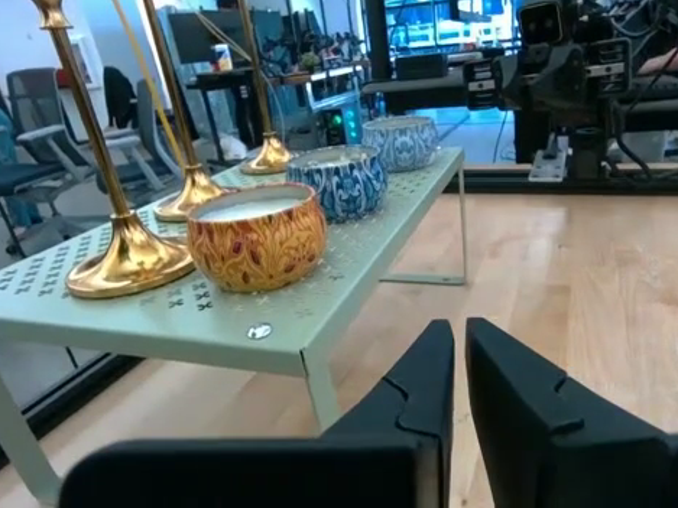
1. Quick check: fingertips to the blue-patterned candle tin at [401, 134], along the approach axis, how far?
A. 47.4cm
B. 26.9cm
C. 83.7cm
B
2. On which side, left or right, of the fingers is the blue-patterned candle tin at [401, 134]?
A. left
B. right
A
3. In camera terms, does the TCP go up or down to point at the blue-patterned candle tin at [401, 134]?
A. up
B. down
A
